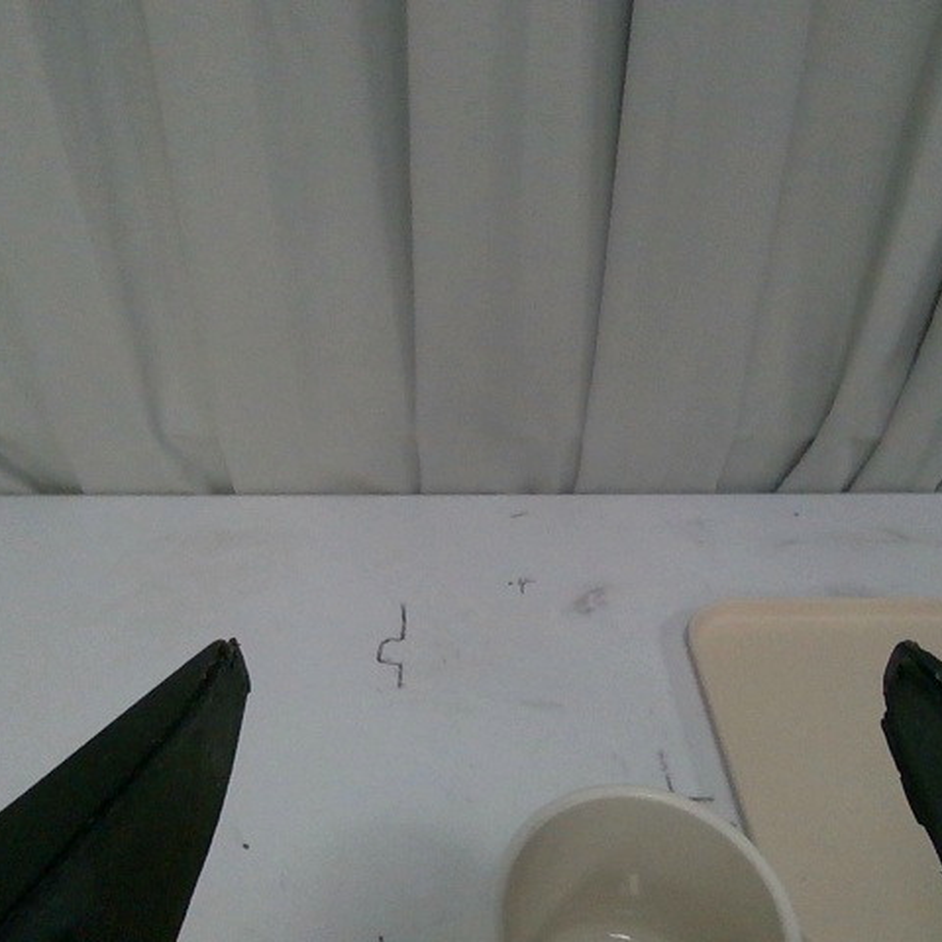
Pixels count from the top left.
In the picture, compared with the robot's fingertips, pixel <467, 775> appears lower.
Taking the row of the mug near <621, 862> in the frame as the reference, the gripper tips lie above it.
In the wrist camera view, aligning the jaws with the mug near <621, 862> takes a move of 1.8 inches to the right and 8.0 inches down.
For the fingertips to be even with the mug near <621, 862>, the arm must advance 4.2 inches.
